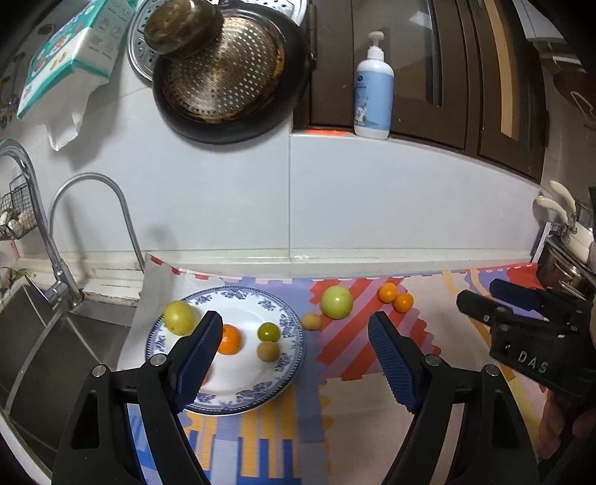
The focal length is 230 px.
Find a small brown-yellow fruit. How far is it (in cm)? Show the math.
Pixel: (268, 351)
Opposite edges: (256, 351), (280, 351)
Size in pixels = 280 - 256 = 24 px
True size ~ 2.8 cm
Distance = focal length * true size / size in pixels = 230 * 2.8 / 24 = 26.8 cm
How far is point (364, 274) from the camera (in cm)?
39.6
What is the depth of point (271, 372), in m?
0.24
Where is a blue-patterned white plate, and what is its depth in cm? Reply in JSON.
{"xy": [241, 382], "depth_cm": 22.9}
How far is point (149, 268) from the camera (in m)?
0.29
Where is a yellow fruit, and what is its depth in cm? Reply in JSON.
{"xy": [181, 320], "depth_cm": 26.6}
